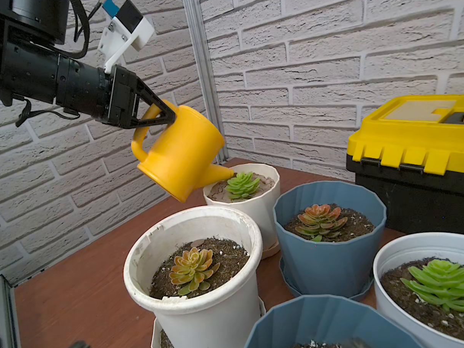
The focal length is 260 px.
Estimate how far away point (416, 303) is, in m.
0.24
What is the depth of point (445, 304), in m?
0.24
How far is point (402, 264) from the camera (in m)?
0.28
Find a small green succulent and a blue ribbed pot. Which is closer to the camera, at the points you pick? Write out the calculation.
Small green succulent: at (449, 283), depth ≈ 23.2 cm
Blue ribbed pot: at (329, 267), depth ≈ 31.1 cm
Comparison: 23.2 < 31.1
Closer to the camera: small green succulent
